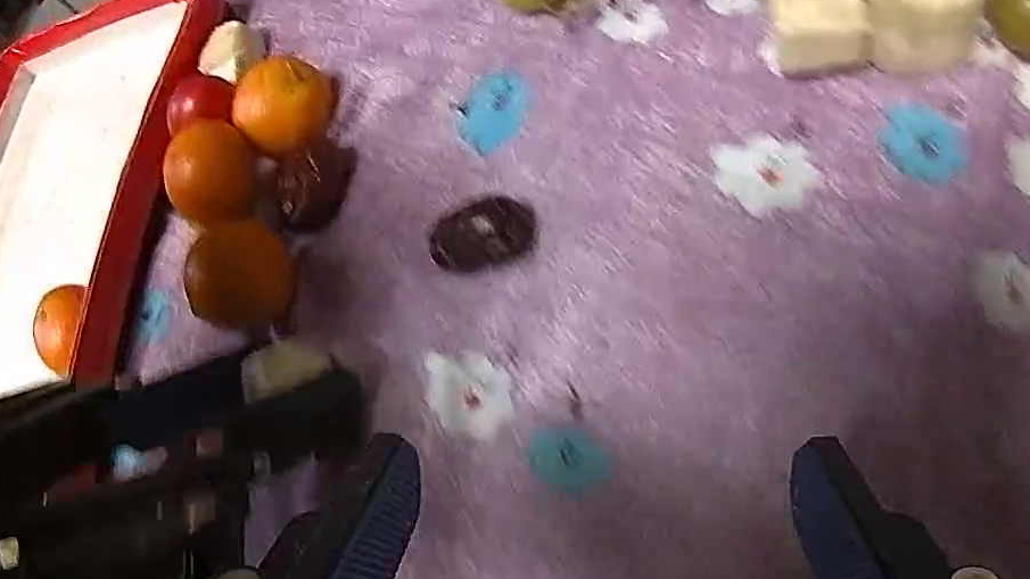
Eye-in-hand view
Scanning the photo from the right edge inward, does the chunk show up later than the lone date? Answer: Yes.
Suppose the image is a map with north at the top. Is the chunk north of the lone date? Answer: No.
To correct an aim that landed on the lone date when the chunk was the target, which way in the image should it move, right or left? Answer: Left.
